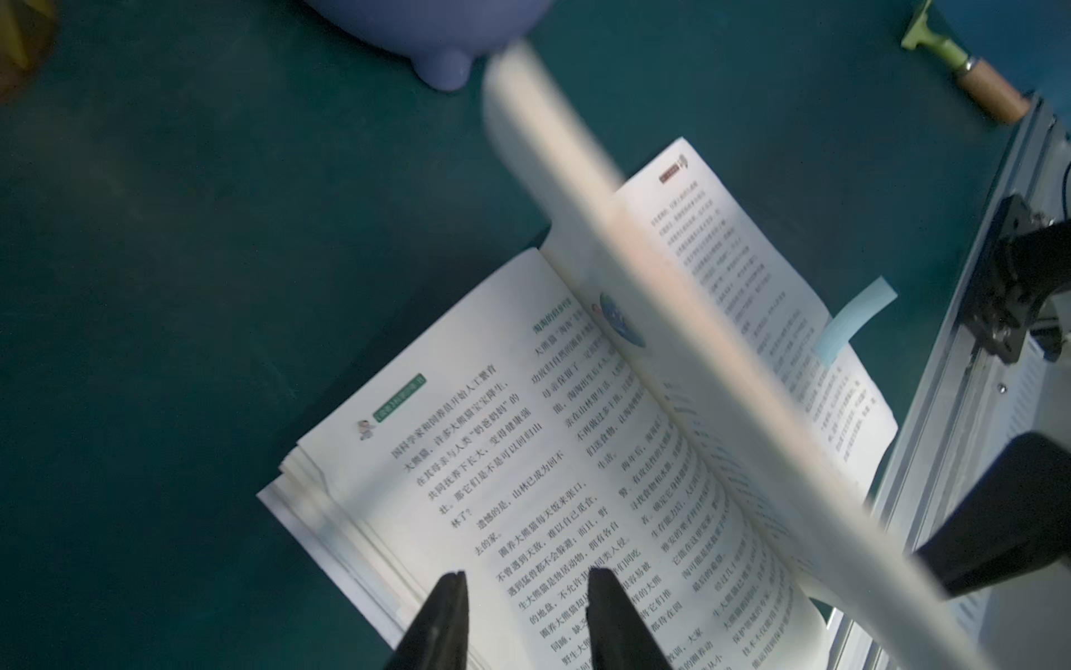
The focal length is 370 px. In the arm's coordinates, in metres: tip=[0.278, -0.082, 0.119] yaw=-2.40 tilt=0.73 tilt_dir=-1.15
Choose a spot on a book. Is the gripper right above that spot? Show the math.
Book: pixel (615, 417)
Spot straight below the gripper: (476, 496)
Offset right in the picture ≈ 0.078 m
Offset up in the picture ≈ 0.037 m
Picture right, in the arm's axes = (cos(yaw), sin(yaw)) = (cos(-2.40), sin(-2.40)) = (-0.737, -0.675)
Picture up, in the arm's axes = (-sin(yaw), cos(yaw)) = (0.675, -0.737)
Move = offset right × picture right + offset up × picture up = 0.078 × (-0.737, -0.675) + 0.037 × (0.675, -0.737) = (-0.033, -0.080) m
Target = tip + move = (0.278, -0.082) + (-0.033, -0.080) = (0.245, -0.162) m
Distance to move = √((-0.033)² + (-0.080)²) = 0.087 m
Lined up (within 0.02 m)? 0.087 ≥ 0.02, so no
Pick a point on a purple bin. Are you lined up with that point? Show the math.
Purple bin: pixel (440, 33)
Spot straight below the gripper: (476, 496)
Offset right in the picture ≈ -0.030 m
Offset up in the picture ≈ 0.220 m
Picture right, in the arm's axes = (cos(yaw), sin(yaw)) = (cos(-2.40), sin(-2.40)) = (-0.737, -0.675)
Picture up, in the arm's axes = (-sin(yaw), cos(yaw)) = (0.675, -0.737)
Move = offset right × picture right + offset up × picture up = -0.030 × (-0.737, -0.675) + 0.220 × (0.675, -0.737) = (0.171, -0.142) m
Target = tip + move = (0.278, -0.082) + (0.171, -0.142) = (0.449, -0.224) m
Distance to move = √(0.171² + (-0.142)²) = 0.222 m
Lined up (within 0.02 m)? 0.222 ≥ 0.02, so no
